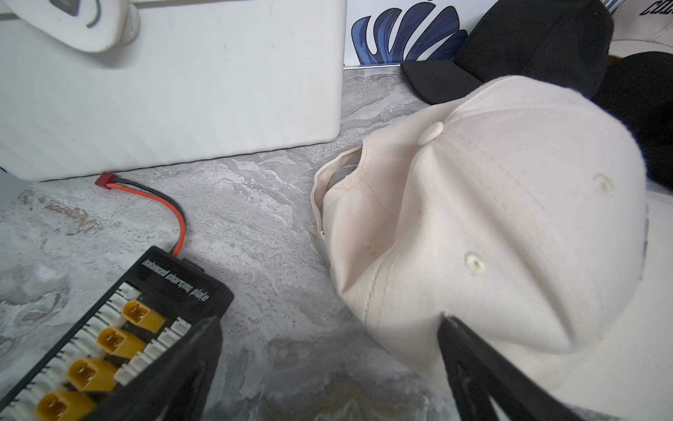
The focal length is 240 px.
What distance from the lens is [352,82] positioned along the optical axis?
0.334 metres

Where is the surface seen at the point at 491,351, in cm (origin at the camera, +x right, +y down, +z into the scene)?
(5.1, 4.6, 7.5)

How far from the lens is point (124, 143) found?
21.1cm

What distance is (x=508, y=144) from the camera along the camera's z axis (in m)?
0.104

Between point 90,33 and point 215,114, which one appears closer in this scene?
point 90,33

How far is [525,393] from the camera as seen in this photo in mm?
61

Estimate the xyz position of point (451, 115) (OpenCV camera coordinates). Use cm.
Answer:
(6.8, -4.4, 13.2)

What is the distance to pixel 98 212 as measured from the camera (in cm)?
20.5

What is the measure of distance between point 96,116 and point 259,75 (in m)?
0.136

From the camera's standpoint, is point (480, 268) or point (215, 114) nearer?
point (480, 268)

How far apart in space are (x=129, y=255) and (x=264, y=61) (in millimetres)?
169

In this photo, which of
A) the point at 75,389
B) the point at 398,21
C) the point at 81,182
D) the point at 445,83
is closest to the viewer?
the point at 75,389

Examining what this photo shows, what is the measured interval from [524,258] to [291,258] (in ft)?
0.439

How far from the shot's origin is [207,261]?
0.173 m

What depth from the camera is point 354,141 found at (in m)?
0.253

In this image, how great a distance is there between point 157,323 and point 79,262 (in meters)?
0.102

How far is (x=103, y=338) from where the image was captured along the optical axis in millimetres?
125
